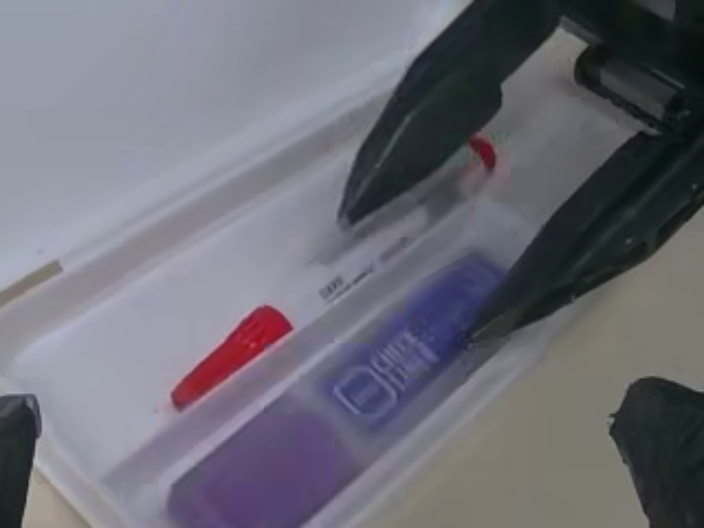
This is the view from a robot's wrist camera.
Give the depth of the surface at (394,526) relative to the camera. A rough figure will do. about 0.20m
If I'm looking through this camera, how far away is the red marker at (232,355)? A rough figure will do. about 0.20m
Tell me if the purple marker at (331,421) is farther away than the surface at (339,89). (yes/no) no
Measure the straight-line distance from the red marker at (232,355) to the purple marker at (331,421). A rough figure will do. about 0.03m
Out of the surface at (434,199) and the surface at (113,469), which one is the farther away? the surface at (434,199)
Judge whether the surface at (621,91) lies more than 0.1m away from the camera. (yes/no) yes
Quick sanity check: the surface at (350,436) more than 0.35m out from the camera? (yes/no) no
